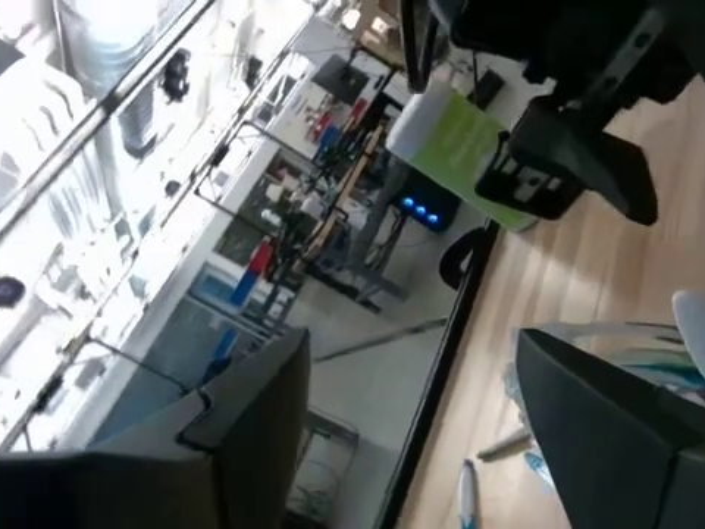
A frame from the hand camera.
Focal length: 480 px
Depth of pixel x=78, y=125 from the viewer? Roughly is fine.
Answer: 2.6 m.
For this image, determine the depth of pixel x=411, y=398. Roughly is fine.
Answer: 2.7 m.
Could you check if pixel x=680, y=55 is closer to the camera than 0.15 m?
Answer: No.
